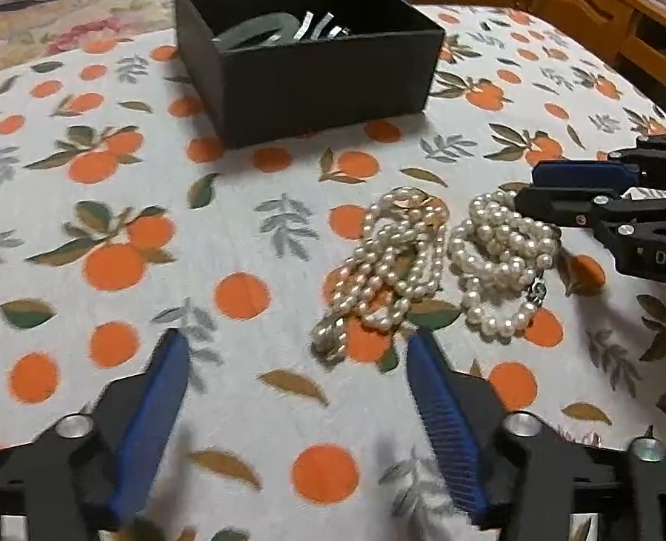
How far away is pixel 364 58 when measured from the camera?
0.696 ft

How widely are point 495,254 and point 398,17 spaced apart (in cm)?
15.9

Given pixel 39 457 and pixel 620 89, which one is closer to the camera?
pixel 39 457

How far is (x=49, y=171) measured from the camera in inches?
7.85

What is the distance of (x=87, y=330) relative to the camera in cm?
15.5

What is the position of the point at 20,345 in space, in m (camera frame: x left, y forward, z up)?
(0.119, 0.144, -0.032)

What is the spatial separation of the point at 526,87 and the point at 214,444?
0.32 metres

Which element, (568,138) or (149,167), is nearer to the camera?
(149,167)

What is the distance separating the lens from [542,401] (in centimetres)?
16.2

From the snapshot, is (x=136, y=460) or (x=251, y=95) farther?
(x=251, y=95)

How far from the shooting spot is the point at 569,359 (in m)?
0.17

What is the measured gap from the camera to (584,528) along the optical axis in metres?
0.13

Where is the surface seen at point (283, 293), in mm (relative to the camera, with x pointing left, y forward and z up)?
(19, 177, -9)

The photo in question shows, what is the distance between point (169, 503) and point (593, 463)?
11.9 centimetres

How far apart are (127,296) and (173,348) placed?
7.3 cm

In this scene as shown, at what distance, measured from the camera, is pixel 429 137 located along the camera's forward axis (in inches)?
9.90

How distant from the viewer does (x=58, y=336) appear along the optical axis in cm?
15.1
